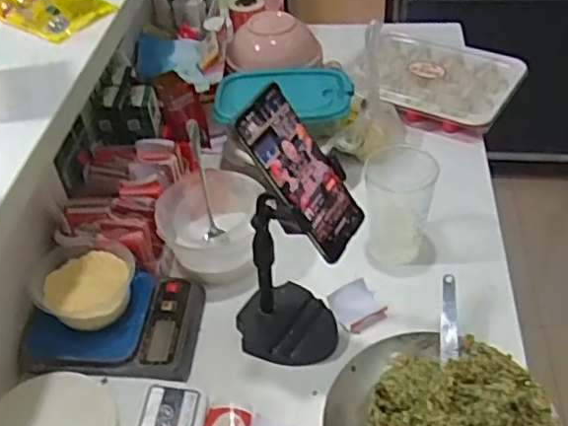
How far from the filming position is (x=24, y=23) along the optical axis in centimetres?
73.9

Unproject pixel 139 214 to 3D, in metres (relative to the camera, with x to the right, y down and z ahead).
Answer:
(-0.183, 0.002, 0.801)

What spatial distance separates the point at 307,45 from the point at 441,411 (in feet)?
2.13

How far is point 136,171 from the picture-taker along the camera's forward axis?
2.852 ft

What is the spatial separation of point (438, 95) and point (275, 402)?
0.63 m

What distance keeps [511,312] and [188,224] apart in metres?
0.42

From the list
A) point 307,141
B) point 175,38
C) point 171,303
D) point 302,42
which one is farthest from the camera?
point 175,38

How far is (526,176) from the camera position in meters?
2.09

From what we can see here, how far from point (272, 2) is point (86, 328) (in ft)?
2.57

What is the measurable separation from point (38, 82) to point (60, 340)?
28.5 centimetres

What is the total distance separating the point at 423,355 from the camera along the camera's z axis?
677 millimetres

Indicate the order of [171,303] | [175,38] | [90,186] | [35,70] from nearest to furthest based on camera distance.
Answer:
[35,70], [171,303], [90,186], [175,38]

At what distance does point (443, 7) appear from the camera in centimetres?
182.3

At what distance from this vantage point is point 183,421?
65.8 centimetres

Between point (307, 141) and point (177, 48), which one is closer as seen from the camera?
point (307, 141)

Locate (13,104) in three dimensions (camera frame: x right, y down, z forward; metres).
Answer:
(-0.268, -0.108, 0.631)

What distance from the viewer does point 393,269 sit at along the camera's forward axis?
2.702 feet

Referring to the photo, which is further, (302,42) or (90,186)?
(302,42)

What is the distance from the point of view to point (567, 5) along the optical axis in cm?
167.7

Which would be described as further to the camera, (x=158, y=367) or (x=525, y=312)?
(x=525, y=312)

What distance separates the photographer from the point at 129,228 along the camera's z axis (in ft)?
2.55

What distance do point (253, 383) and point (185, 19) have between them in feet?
2.30

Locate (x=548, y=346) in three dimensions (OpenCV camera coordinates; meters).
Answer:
(0.716, 0.362, 1.695)
